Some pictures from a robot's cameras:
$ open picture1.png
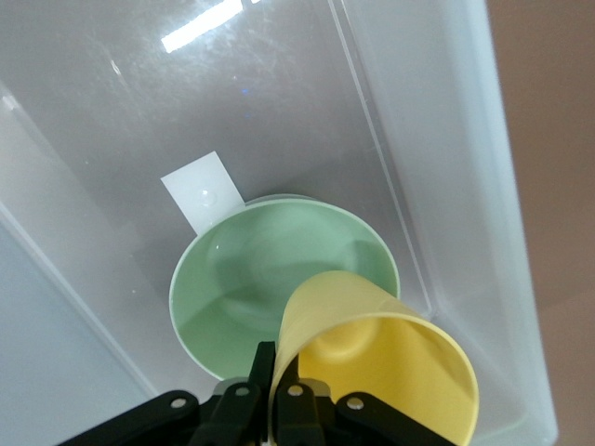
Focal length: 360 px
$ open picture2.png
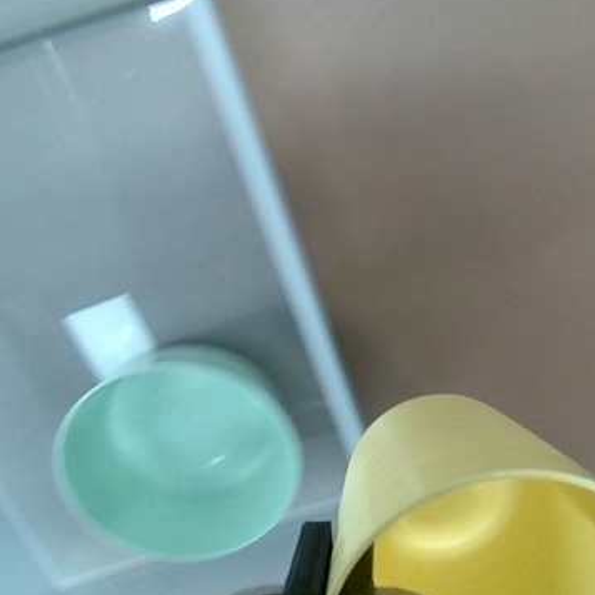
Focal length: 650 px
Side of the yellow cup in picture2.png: right.
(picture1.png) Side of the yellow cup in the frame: right.
